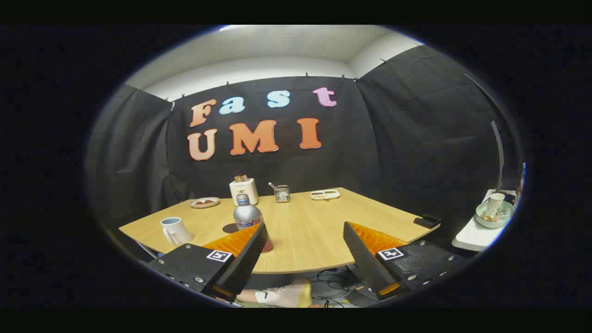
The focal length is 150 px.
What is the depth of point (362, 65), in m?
1.003
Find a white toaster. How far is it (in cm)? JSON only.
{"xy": [243, 189], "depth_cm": 72.1}
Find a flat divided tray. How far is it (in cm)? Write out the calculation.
Location: (325, 194)
Opposite edges: (310, 196), (339, 193)
Size in pixels = √((339 − 310)² + (196 − 193)²) = 29 px
True size ≈ 16.3 cm
Depth = focal length × true size / size in pixels = 150 × 16.3 / 29 = 84.3 cm
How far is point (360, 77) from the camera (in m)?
1.002
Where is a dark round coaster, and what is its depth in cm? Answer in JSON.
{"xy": [229, 228], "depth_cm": 47.1}
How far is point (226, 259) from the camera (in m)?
0.070
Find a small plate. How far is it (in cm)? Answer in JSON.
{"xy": [204, 202], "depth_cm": 78.8}
